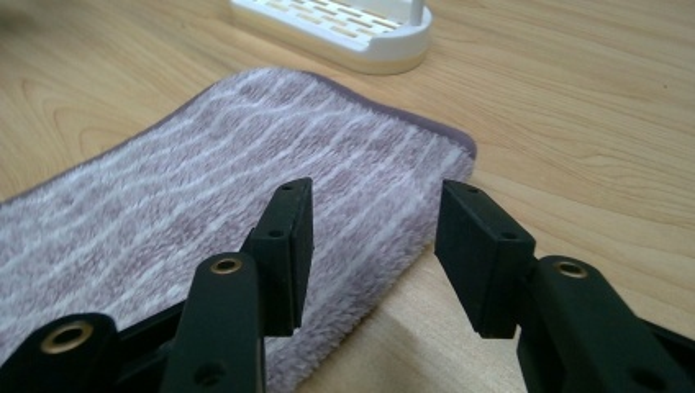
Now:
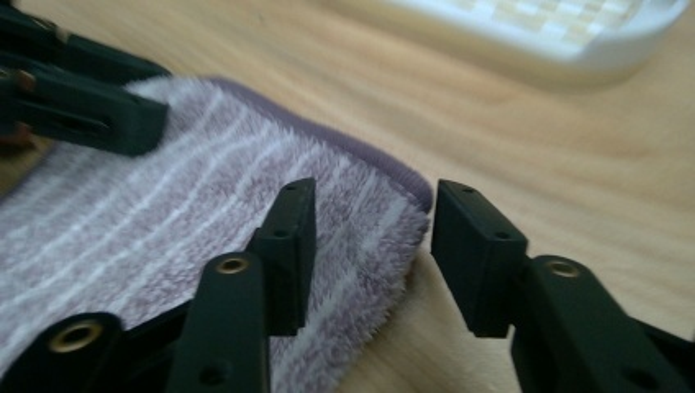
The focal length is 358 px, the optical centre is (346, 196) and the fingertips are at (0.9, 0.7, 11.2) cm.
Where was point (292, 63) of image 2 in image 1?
[196, 50]
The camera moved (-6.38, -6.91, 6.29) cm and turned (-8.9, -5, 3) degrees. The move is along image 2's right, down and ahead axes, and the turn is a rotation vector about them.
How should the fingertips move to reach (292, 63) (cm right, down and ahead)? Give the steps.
Match in image 1: (196, 50)
Lens distortion: small
Corrected for the turn = (196, 50) rotated by (8.9, 5, -3) degrees = (212, -5)
Disparity in x = 212 - 292 = -80 px
Pixels from centre = 212 - 346 = -134 px
Depth = (focal length * move right - pixels from centre * move ahead) / disparity = (358 * (-6.38) - (-134) * 6.29) / (-80) = (-2284.04 - (-842.86)) / (-80) = -1441.18 / (-80) = 18.0 cm
Right of the camera = (x - centre x) * depth / focal length = (292 - 346) * 18.0 / 358 = -2.7 cm
Down from the camera = (y - centre y) * depth / focal length = (63 - 196) * 18.0 / 358 = -6.7 cm
Offset = (right, down, depth) - fingertips = (-2.7, -6.7, 18.0) - (0.9, 0.7, 11.2) = (-3.6, -7.4, 6.8) cm
Between the fingers? no
